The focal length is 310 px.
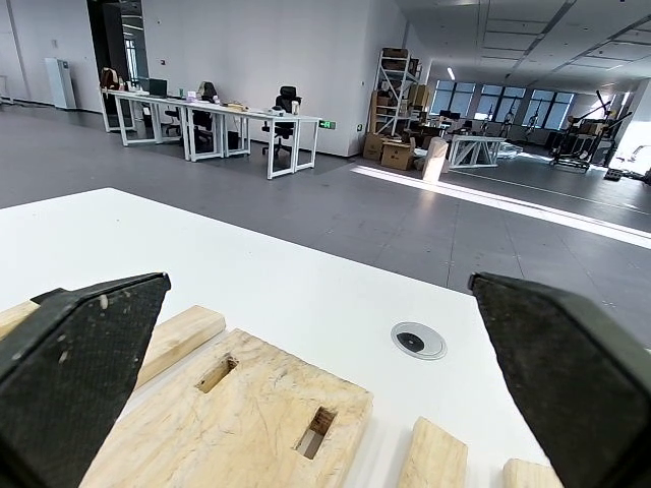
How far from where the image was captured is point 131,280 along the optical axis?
84 mm

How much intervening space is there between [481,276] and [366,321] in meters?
0.28

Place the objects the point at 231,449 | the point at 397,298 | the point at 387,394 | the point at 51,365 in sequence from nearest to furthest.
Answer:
the point at 51,365
the point at 231,449
the point at 387,394
the point at 397,298

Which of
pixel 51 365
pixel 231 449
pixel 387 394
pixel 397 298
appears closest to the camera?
pixel 51 365

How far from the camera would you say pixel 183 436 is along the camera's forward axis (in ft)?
0.62

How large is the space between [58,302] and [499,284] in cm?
10.5

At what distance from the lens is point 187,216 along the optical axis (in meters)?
0.56

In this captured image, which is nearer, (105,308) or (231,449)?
(105,308)

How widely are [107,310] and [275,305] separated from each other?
0.29 metres

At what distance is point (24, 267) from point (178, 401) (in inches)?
12.77

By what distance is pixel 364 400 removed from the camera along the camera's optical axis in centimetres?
22.6

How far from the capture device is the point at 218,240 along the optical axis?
0.49 m

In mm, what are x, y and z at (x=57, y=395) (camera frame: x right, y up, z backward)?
(-54, -27, -63)

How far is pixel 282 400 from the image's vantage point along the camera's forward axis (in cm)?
22.0

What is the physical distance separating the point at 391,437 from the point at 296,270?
252mm

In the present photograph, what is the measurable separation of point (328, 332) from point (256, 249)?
20.8 centimetres

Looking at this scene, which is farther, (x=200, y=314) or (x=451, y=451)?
(x=200, y=314)

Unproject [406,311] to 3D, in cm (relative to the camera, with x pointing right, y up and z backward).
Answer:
(10.4, -5.8, -37.6)

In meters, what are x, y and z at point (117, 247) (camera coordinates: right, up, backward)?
(-0.290, 0.024, -0.442)

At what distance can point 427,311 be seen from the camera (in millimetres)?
380

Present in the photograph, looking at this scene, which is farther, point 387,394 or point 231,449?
point 387,394

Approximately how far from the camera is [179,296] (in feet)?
1.18

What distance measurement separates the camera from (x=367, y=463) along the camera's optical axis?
213 mm
